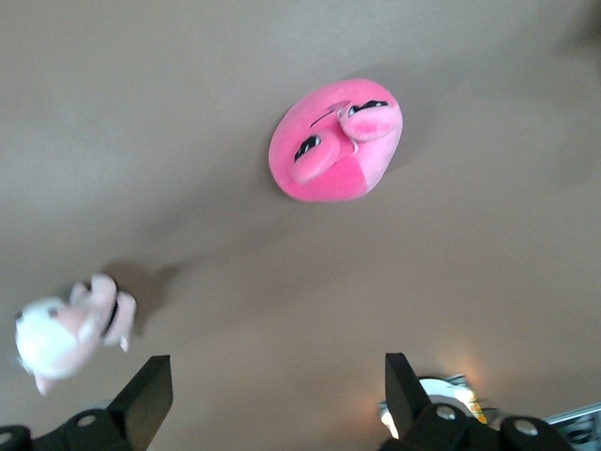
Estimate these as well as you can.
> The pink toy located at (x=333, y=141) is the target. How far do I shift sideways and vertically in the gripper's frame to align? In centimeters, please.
Right by 4.6 cm, up by 12.3 cm.
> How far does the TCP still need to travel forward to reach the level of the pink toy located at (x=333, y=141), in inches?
9.2 in.
